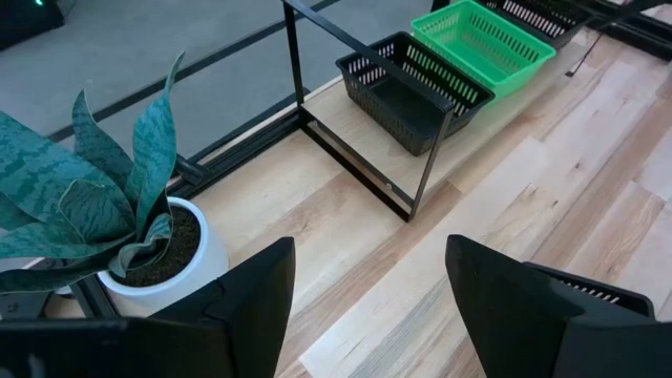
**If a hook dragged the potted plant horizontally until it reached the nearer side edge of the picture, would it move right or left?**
Left.

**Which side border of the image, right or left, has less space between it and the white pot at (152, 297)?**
Left.

